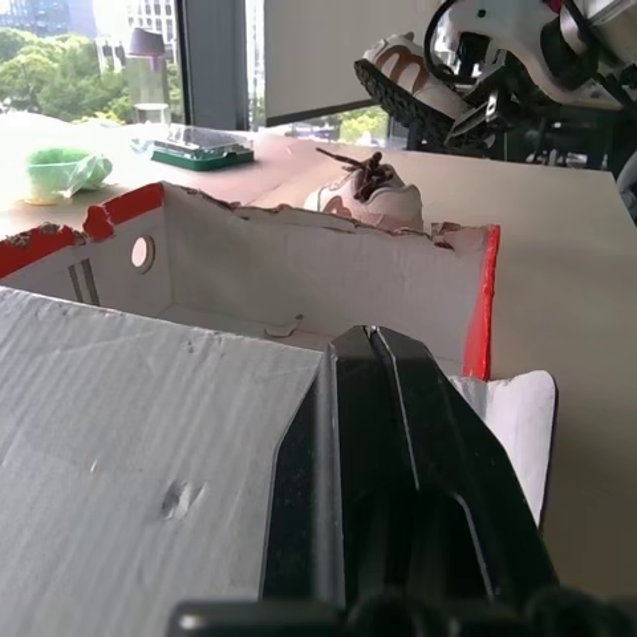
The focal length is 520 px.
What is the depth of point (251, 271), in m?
0.305
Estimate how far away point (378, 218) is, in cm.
36.6
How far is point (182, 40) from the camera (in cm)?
87.7
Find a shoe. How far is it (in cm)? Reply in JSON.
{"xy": [393, 73], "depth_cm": 35.1}
